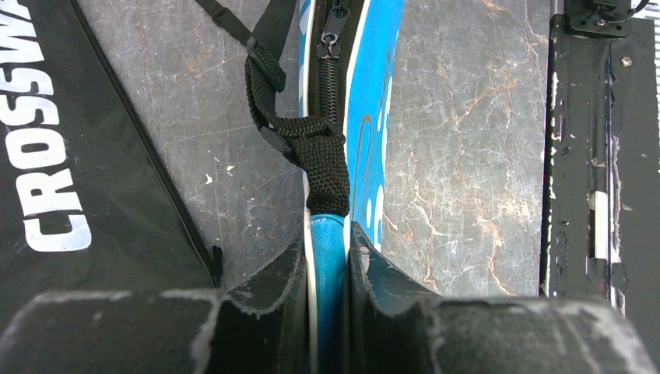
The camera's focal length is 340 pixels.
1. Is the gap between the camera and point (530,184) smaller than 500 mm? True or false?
true
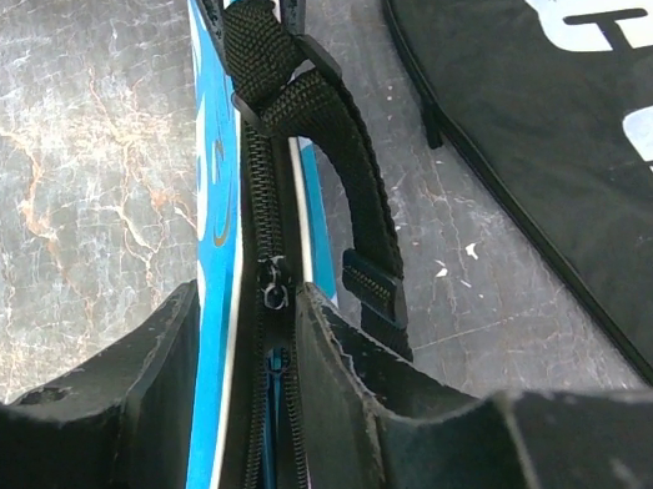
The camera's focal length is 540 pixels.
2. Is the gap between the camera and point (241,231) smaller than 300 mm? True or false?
true
